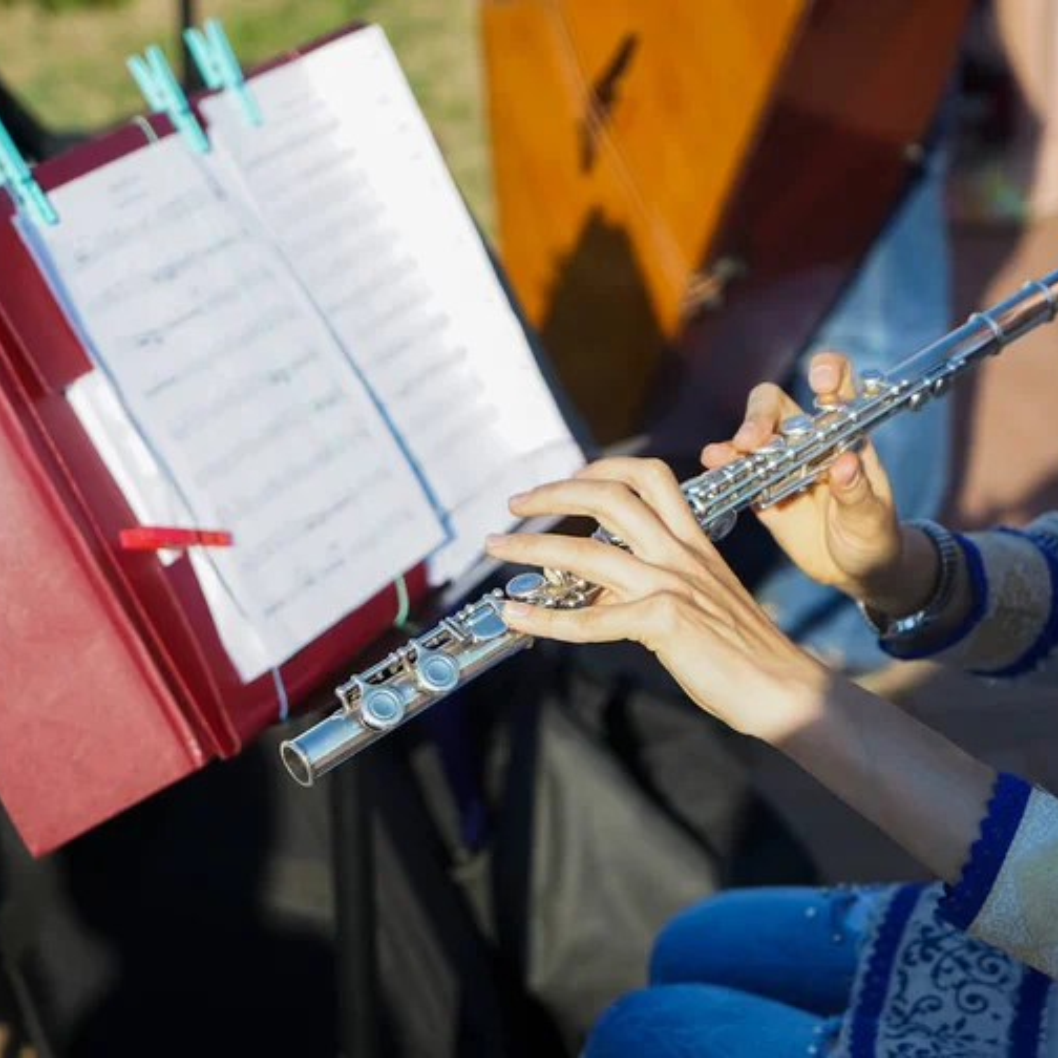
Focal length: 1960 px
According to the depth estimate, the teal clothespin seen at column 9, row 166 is 0.972 m from the camera.
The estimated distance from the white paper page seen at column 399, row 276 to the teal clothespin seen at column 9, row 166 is 0.230 m.
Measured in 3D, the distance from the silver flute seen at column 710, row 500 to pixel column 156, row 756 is 0.312 m.
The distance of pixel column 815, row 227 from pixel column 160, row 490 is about 0.813 m.
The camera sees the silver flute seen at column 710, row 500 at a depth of 1.017 m.
